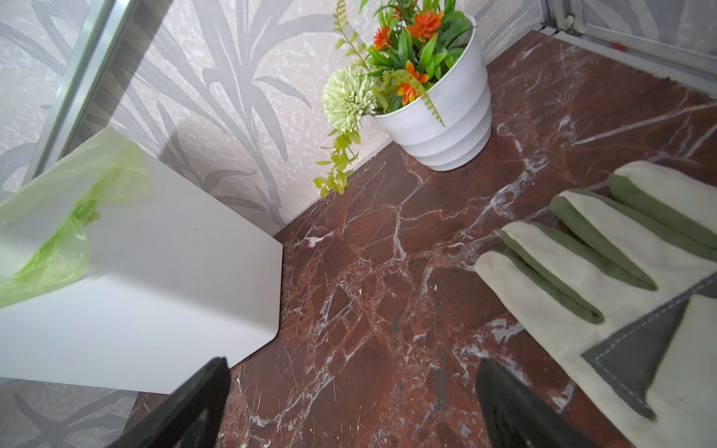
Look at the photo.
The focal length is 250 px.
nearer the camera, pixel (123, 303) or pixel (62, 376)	Pixel (123, 303).
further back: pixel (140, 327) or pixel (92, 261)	Pixel (140, 327).
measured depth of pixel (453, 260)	27 centimetres.
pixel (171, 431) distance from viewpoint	7 centimetres.
